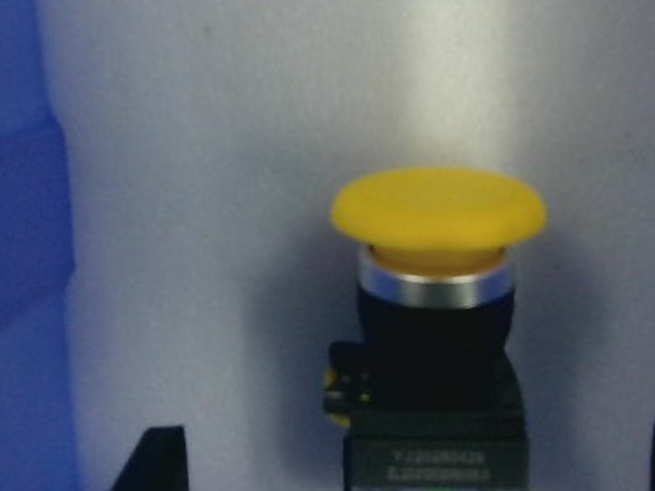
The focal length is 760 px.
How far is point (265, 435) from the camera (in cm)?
17.4
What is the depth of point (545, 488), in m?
0.175
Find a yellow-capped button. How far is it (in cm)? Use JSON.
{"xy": [430, 222], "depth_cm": 13.7}
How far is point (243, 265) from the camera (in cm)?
16.7
